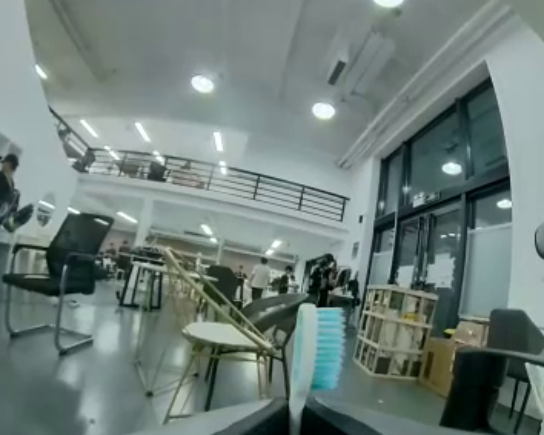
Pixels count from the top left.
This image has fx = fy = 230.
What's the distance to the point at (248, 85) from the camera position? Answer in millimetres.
5495
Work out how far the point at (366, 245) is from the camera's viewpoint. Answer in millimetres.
5024
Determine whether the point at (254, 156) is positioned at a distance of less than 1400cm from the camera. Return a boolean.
true
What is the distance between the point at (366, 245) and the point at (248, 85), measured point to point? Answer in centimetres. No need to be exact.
465
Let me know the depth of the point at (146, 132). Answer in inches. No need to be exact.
259
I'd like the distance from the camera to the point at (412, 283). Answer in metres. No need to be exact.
3.23
